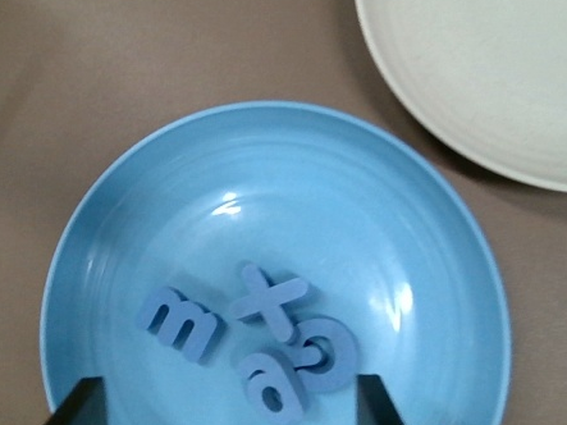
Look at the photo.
The camera's distance to the blue plate at 234,192 comes out to 239 millimeters.
In the wrist camera image, pointing straight at the blue plate at 234,192 requires the gripper to move up.
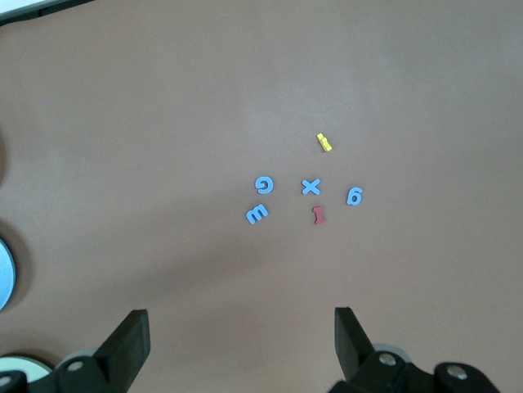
The camera's distance to the blue letters at 310,187 comes out to 568 millimeters.
In the wrist camera image, pointing straight at the blue letters at 310,187 requires the gripper to move up.
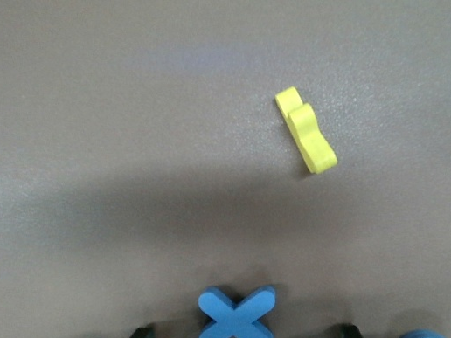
The camera's distance to the yellow letter at 307,131 comes out to 118 millimeters.
In the wrist camera image, pointing straight at the yellow letter at 307,131 requires the gripper to move up.
